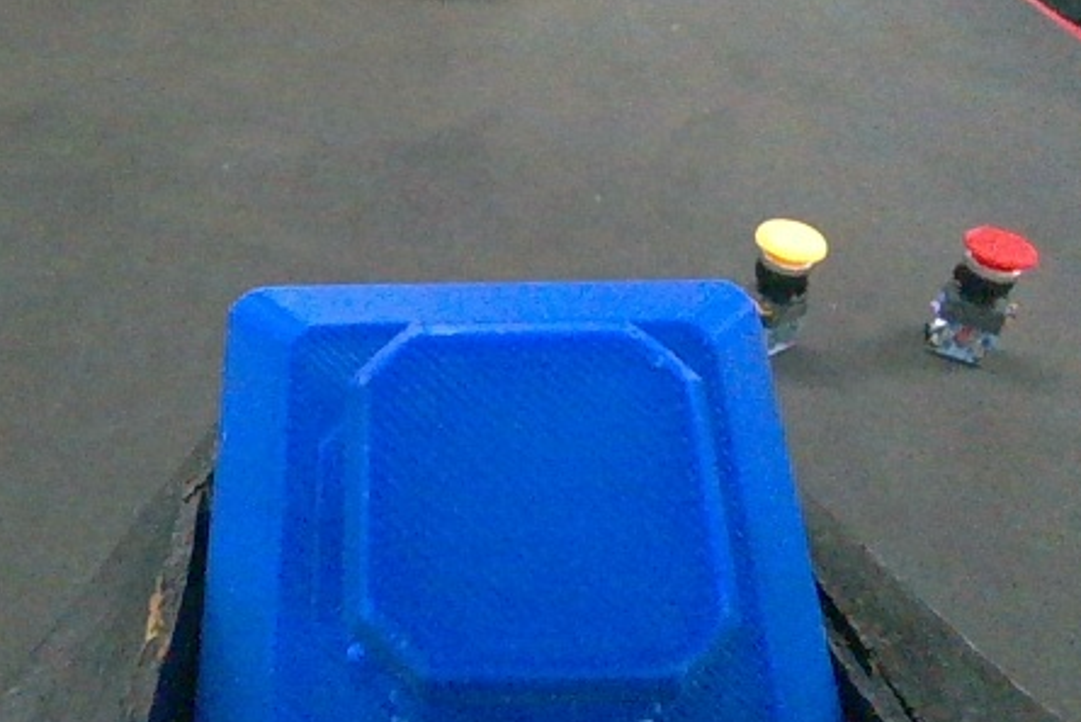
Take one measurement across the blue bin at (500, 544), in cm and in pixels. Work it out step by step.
Actual size ~ 4.4 cm
Edge pixels: (210, 544), (805, 544)
Size in pixels = 805 - 210 = 595 px
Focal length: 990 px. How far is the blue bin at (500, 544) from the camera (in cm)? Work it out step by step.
Depth = focal length * actual size / size in pixels = 990 * 4.4 / 595 = 7.3 cm
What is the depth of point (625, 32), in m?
1.08
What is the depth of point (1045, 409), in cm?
57.1
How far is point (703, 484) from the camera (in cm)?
7.0
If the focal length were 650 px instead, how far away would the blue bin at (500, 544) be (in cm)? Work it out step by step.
Depth = focal length * actual size / size in pixels = 650 * 4.4 / 595 = 4.8 cm
